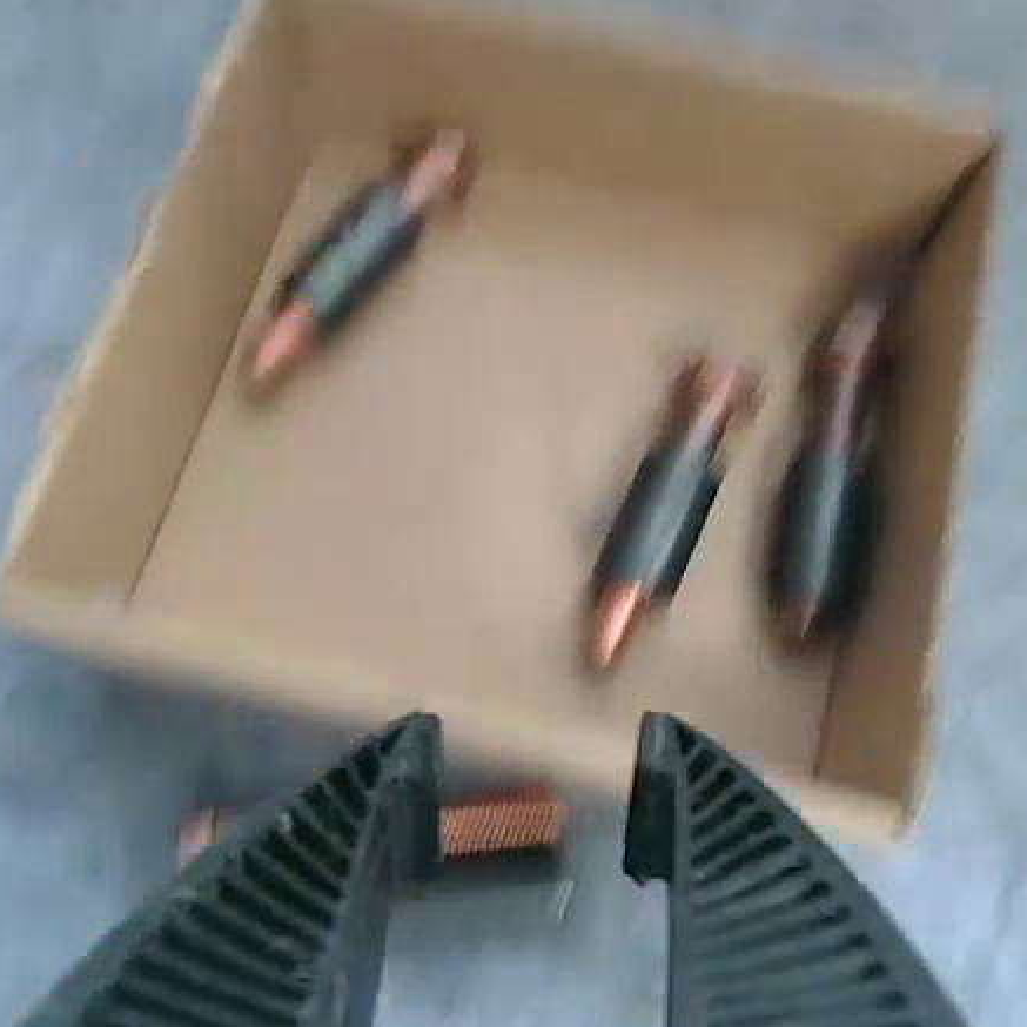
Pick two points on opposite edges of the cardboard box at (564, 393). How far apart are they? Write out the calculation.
True size ≈ 15.7 cm
Edges: (122, 280), (950, 493)
Apparent size = √((950 - 122)² + (493 - 280)²) = 855 px
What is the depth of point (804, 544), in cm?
21.8
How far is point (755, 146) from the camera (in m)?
0.232
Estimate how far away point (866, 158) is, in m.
0.227
